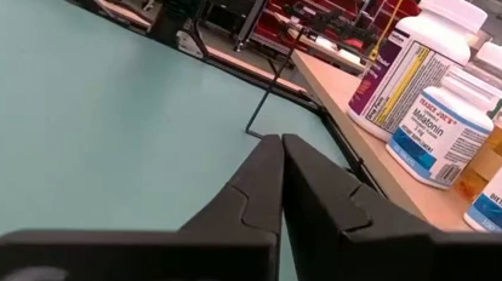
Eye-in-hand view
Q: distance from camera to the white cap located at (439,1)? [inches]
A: The white cap located at (439,1) sits about 12.3 in away.
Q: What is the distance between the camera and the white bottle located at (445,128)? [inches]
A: I'd estimate 10.7 in.
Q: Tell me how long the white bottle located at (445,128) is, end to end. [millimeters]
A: It measures roughly 81 mm.
